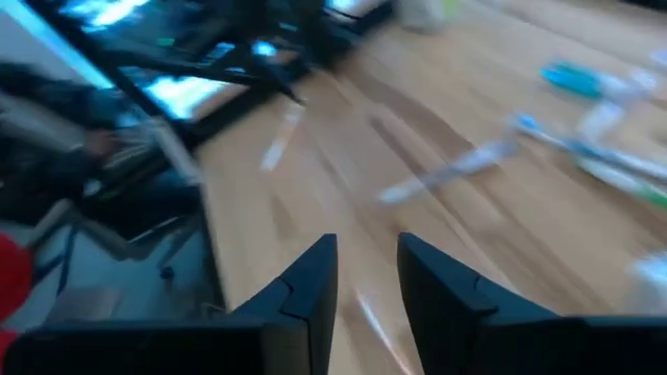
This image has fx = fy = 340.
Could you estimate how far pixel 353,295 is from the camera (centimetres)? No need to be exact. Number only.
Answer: 40
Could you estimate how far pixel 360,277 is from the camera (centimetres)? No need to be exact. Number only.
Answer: 41
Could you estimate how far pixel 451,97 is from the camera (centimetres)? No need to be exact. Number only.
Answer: 52
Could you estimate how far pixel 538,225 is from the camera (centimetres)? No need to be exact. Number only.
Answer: 37
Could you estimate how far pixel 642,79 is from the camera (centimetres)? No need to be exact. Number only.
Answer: 41
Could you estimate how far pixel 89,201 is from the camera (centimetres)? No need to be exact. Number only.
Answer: 72
